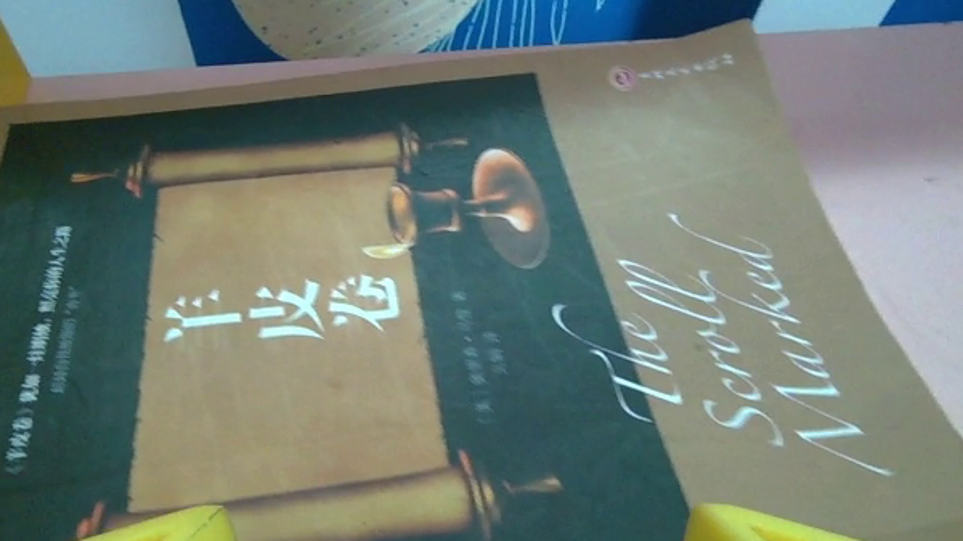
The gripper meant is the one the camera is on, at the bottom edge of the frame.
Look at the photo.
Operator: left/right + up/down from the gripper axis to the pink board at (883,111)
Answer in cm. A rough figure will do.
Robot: Move 15 cm to the right and 4 cm up.
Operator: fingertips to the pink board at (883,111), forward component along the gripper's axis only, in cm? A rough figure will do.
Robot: About 16 cm.
